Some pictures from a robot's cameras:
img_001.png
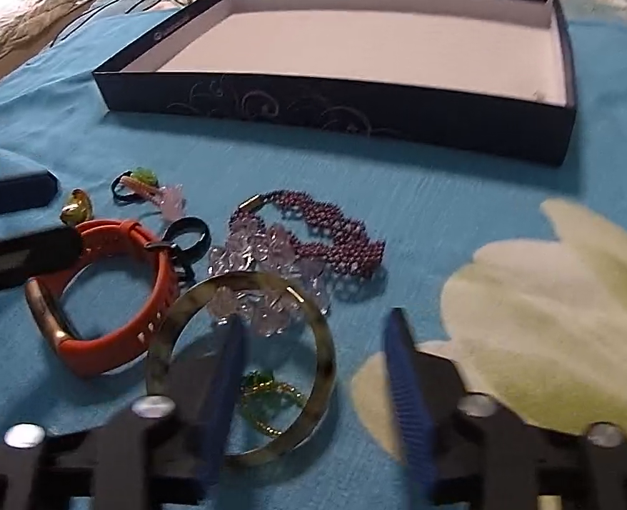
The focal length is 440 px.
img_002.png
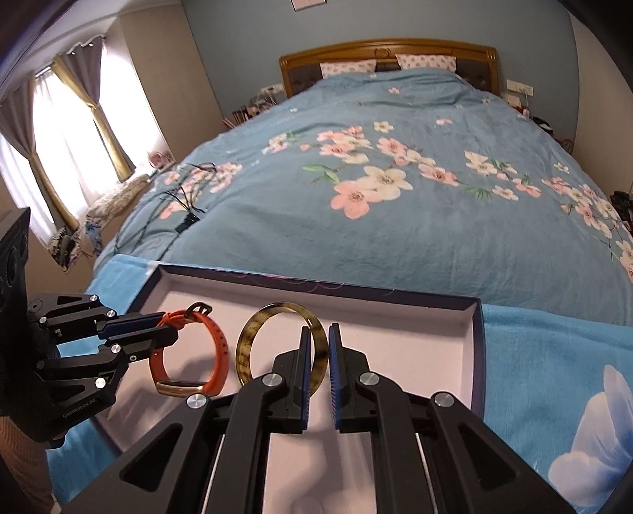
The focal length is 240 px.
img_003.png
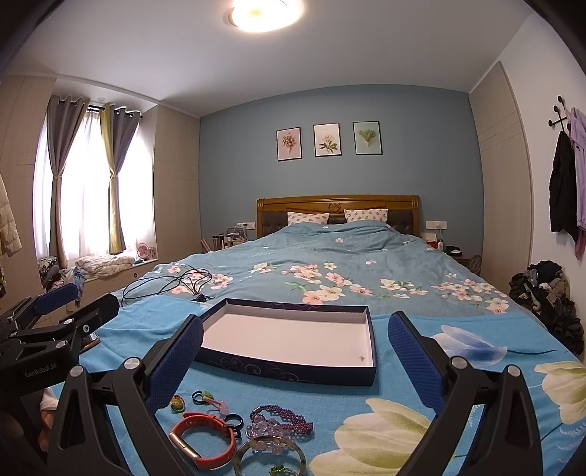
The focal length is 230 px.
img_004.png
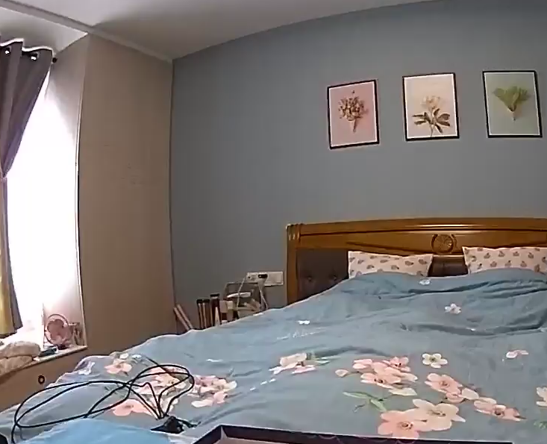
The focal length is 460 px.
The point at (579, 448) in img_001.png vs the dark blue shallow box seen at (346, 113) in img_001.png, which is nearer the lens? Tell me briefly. The point at (579, 448) in img_001.png is closer.
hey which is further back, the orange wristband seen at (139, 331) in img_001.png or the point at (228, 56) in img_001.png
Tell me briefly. The point at (228, 56) in img_001.png, it's more distant.
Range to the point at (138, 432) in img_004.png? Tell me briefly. About 51.3 cm from the camera.
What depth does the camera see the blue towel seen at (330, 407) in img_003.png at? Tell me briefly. 20.0 cm or so.
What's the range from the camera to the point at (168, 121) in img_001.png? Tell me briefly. It's 25.6 cm away.
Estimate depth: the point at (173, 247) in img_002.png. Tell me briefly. The depth is 44.4 cm.
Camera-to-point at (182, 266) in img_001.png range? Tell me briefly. 16.9 cm or so.
